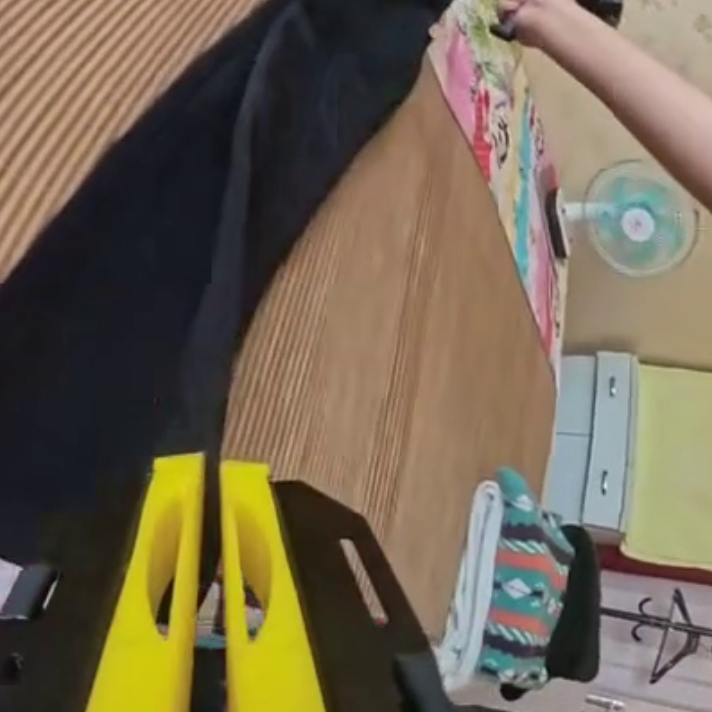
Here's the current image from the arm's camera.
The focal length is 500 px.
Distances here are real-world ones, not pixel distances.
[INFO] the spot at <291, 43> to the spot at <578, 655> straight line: 1270 millimeters
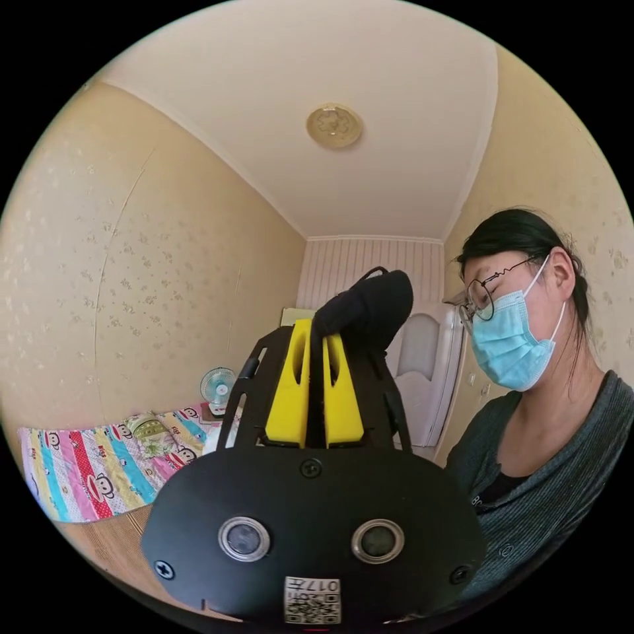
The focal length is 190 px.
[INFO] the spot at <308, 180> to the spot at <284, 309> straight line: 1820 millimeters
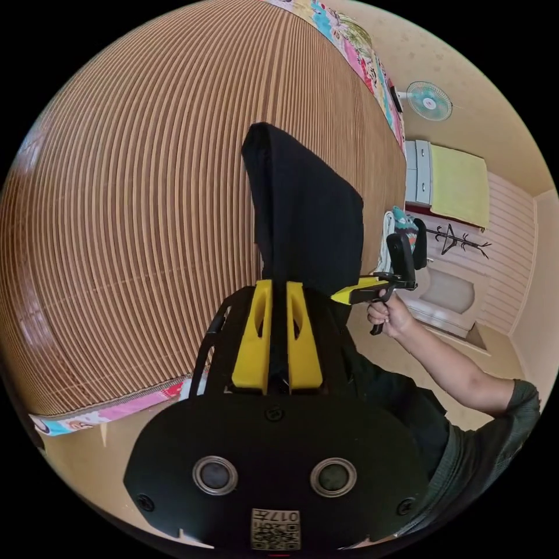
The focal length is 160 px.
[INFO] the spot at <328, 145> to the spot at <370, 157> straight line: 319 millimeters
